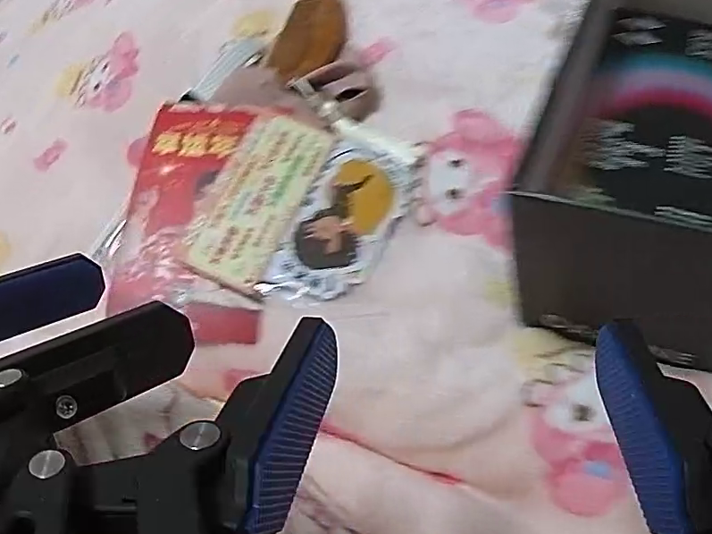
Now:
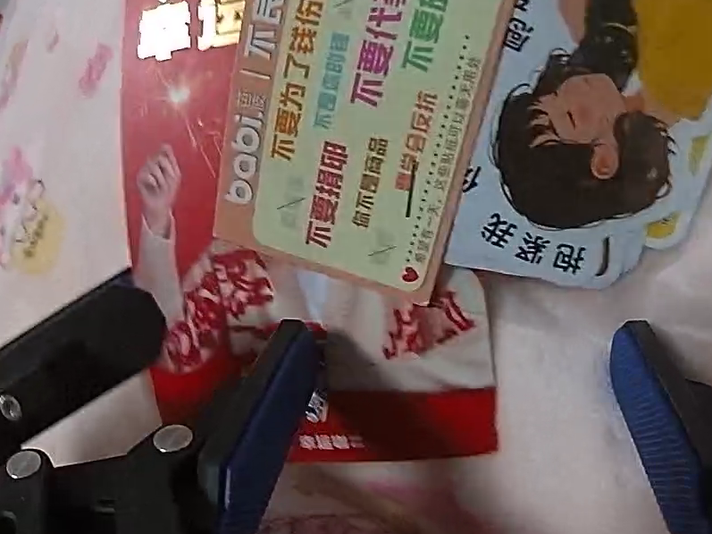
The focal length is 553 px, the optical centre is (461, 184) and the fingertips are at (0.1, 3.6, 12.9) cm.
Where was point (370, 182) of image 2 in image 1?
[243, 243]
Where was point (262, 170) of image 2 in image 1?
[202, 232]
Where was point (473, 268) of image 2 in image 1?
[274, 281]
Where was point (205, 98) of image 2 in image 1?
[177, 197]
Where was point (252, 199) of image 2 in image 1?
[192, 243]
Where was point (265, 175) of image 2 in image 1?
[202, 235]
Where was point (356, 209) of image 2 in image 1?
[234, 252]
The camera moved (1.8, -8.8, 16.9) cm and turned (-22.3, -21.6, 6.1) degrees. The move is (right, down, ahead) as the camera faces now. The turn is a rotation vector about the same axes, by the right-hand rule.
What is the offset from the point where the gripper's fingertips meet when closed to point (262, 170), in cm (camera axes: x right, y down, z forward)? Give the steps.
Same point in image 1: (202, 232)
Lens distortion: significant, but it mostly cancels in the depth
Corrected for the turn = (202, 232) rotated by (22.3, 21.6, -6.1) degrees = (419, 30)
Shift in x = 419 - 262 = 157 px
Pixels from centre = 419 - 461 = -42 px
Depth = (focal length * move right - pixels from centre * move ahead) / shift = (553 * 1.8 - (-42) * 16.9) / 157 = (995.4 - (-709.8)) / 157 = 1705.2 / 157 = 10.9 cm
Right of the camera ~ -4.1 cm
Down from the camera ~ -0.3 cm
From the fingertips = (right, down, depth) - fingertips = (-4.1, -0.3, 10.9) - (0.1, 3.6, 12.9) = (-4.2, -3.9, -2.0) cm
Would closing now pinch that exact spot? no
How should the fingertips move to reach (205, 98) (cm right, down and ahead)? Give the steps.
Same point in image 1: (177, 197)
Lens distortion: too large to triangulate
Estimated depth ~ 12.3 cm
Right of the camera ~ -6.3 cm
Down from the camera ~ -2.1 cm
From the fingertips = (right, down, depth) - fingertips = (-6.3, -2.1, 12.3) - (0.1, 3.6, 12.9) = (-6.4, -5.7, -0.6) cm
Would closing now pinch that exact spot? no
